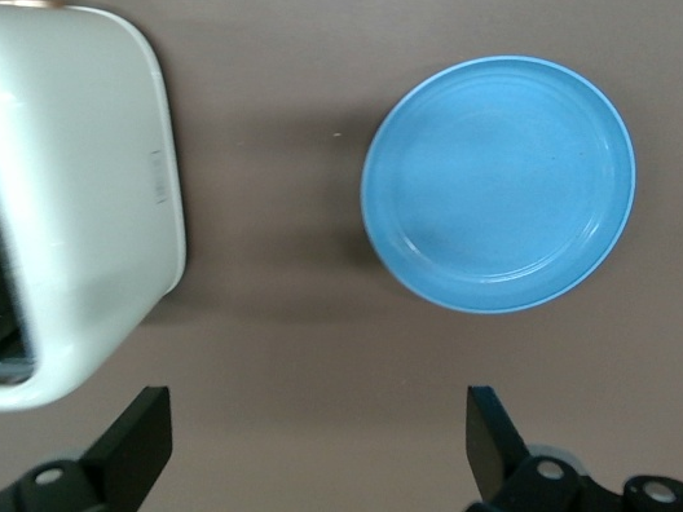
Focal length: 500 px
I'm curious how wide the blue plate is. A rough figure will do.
8 in
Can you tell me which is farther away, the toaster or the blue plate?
The blue plate
